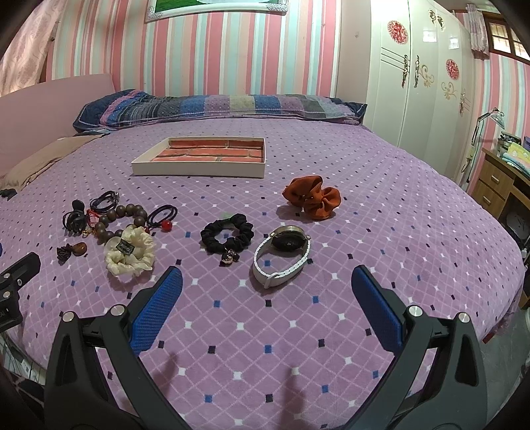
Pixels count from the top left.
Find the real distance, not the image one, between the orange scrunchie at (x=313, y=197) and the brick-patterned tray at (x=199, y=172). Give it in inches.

10.5 inches

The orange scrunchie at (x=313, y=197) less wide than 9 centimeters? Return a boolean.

true

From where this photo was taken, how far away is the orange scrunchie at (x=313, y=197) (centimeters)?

28.9 centimeters

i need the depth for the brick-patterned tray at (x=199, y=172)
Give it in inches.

17.1 inches

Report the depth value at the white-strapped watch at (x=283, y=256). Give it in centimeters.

24.6 centimeters

